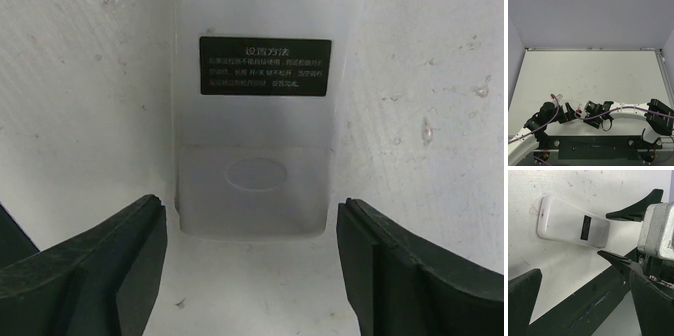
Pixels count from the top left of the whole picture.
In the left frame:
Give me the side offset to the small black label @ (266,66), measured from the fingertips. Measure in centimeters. right 0.5 cm
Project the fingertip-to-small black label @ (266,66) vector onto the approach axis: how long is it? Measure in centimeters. 1.5 cm
